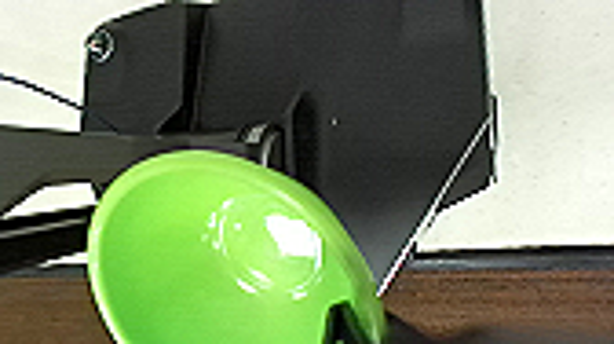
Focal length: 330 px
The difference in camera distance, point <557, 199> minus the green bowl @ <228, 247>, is 0.436 m.
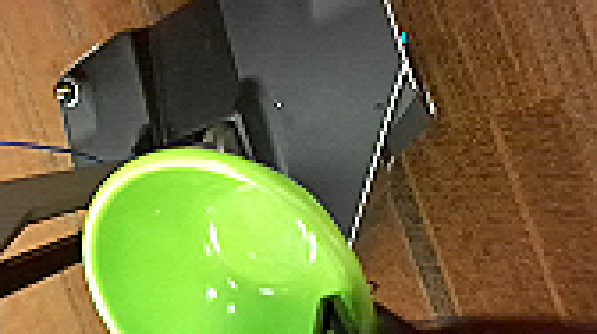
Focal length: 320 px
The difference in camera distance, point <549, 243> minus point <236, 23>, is 0.142 m.
